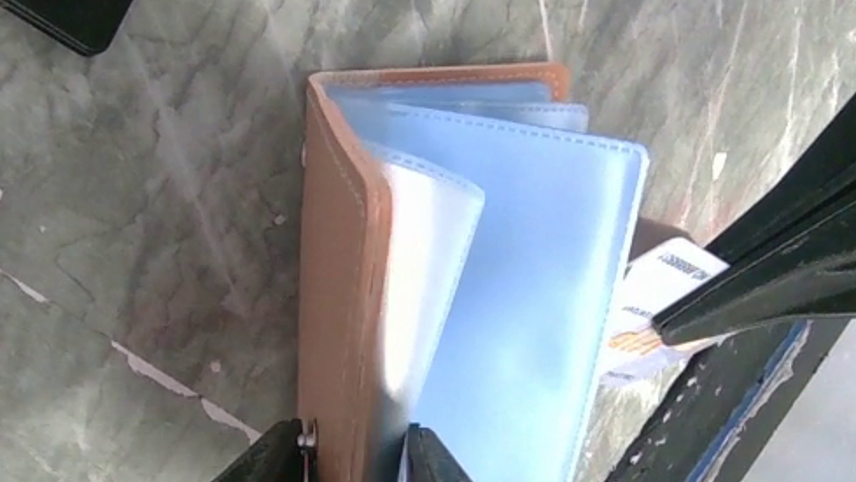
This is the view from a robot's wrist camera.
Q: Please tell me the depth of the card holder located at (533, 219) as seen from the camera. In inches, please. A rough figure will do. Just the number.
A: 6
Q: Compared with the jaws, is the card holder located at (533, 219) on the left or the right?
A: right
